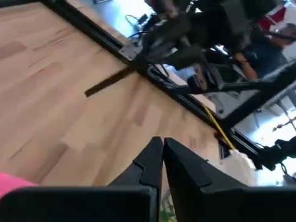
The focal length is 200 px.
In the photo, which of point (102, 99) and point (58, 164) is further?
point (102, 99)

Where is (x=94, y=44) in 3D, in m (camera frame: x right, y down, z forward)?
(-0.170, -0.213, 0.635)

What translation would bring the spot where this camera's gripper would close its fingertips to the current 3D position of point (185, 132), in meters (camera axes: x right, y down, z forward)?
(0.105, 0.045, 0.505)

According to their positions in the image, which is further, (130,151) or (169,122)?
(169,122)

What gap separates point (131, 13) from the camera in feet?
11.463

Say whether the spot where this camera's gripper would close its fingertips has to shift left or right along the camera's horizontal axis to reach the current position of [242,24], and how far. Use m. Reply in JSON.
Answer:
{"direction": "right", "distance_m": 0.122}

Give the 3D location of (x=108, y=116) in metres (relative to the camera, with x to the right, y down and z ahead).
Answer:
(-0.092, 0.012, 0.469)

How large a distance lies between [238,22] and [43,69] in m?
0.398

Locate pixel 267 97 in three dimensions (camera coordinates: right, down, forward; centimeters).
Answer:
(35.7, -4.1, 59.6)

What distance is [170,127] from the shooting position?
0.586 meters

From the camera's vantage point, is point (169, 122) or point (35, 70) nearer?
point (35, 70)

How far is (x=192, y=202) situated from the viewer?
62mm

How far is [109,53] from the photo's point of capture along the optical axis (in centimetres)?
64.8

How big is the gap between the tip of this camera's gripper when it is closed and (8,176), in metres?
0.259

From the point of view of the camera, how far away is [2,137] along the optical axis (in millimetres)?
304

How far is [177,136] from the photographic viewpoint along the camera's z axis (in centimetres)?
57.7

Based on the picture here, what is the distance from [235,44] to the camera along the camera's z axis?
0.977 ft

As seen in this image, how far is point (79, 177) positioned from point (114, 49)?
17.79 inches

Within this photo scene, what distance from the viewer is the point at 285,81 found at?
545 millimetres

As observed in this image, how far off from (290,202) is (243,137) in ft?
2.651

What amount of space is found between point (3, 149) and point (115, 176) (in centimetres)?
18.5

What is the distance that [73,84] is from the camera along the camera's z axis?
46.9 cm

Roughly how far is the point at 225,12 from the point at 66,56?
15.81 inches

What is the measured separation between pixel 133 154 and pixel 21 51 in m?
0.337

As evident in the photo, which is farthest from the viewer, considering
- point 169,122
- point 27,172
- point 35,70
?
point 169,122

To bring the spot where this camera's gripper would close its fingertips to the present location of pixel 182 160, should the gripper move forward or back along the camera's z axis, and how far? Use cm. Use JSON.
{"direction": "back", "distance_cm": 3.4}

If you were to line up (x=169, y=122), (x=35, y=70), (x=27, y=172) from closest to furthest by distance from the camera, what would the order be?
1. (x=27, y=172)
2. (x=35, y=70)
3. (x=169, y=122)
